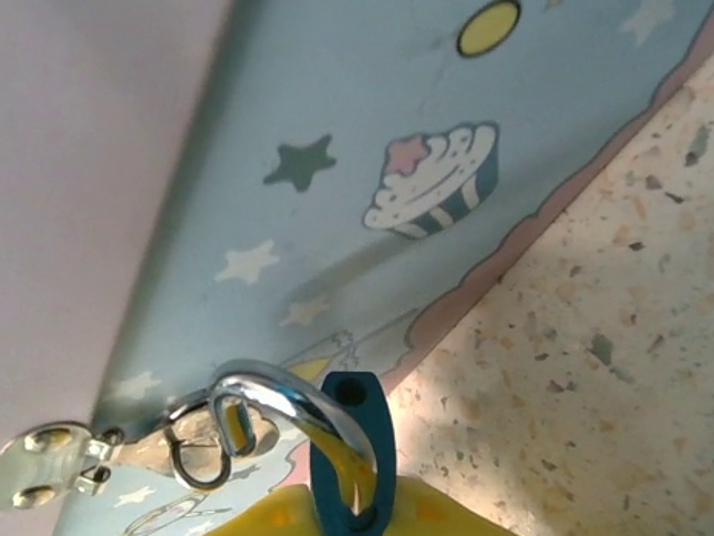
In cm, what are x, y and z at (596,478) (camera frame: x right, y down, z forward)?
(3.4, 3.0, 8.3)

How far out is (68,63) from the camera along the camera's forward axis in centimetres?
3.9

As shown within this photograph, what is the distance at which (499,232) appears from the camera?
0.083 metres

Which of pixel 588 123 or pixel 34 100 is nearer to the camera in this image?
pixel 34 100

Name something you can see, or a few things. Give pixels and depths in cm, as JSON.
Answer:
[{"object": "tin", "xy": [469, 108], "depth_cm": 5.9}, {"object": "padlock", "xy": [352, 418], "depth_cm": 7.3}]

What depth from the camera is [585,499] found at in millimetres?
85

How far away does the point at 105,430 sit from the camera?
0.077 metres

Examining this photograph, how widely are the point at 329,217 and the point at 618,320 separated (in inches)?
1.72

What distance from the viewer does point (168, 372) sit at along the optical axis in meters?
0.073

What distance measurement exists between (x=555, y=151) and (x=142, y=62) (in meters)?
0.049

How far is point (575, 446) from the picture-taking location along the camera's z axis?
3.38 inches

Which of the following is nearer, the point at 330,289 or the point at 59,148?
the point at 59,148

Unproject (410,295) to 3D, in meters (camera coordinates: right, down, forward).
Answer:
(0.008, 0.004, 0.086)

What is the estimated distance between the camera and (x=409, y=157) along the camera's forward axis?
2.40 inches

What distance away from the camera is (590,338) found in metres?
0.084

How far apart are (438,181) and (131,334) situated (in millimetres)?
37

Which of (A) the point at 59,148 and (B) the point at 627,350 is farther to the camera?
(B) the point at 627,350

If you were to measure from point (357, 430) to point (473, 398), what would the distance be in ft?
0.112
